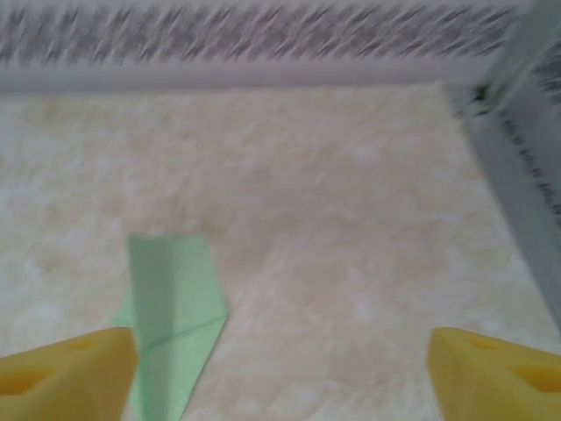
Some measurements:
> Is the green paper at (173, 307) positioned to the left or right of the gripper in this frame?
left
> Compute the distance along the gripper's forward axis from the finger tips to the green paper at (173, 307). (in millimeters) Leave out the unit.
182
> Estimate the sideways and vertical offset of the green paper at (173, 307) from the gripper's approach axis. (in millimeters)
left 99; down 145
